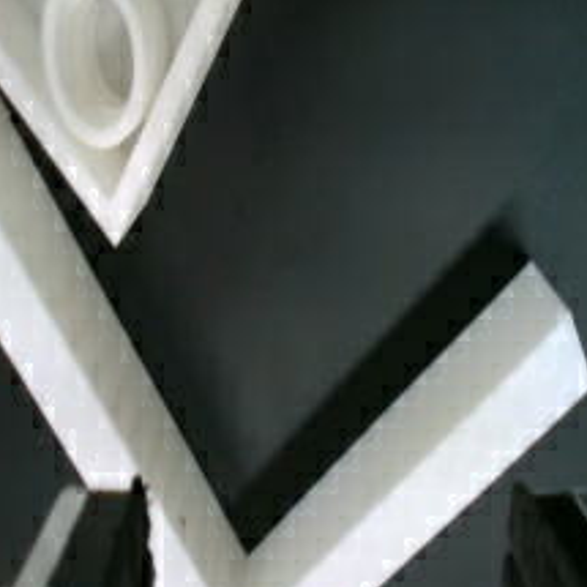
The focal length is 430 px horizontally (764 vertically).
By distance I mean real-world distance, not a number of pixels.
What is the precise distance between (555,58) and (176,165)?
0.472 ft

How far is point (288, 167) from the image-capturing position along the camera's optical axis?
0.168 meters

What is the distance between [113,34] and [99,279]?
0.057 meters

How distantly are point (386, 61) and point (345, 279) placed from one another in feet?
0.166

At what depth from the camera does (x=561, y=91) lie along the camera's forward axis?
16.0cm

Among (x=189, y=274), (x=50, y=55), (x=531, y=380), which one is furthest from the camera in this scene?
(x=189, y=274)

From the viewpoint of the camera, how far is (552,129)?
0.163 m

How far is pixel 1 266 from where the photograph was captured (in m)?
0.153

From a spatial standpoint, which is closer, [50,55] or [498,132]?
[50,55]

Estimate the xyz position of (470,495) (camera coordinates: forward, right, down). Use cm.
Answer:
(16.9, 7.0, 4.5)

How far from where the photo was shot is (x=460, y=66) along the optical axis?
15.9 cm

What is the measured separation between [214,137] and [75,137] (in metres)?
0.048

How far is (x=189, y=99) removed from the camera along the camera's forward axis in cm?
14.8

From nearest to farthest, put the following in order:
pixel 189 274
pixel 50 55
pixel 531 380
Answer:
1. pixel 50 55
2. pixel 531 380
3. pixel 189 274

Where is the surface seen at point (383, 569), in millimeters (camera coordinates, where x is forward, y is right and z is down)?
(177, 37, 64)

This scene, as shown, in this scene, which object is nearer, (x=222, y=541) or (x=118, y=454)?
(x=118, y=454)

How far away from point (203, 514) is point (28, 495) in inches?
3.55

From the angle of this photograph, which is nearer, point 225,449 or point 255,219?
point 255,219

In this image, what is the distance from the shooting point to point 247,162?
0.552ft

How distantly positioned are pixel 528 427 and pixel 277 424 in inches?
3.98

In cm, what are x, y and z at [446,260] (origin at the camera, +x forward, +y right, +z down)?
(17.5, 6.2, -0.8)

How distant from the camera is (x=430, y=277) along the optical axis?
176 mm

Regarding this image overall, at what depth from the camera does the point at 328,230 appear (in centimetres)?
17.3
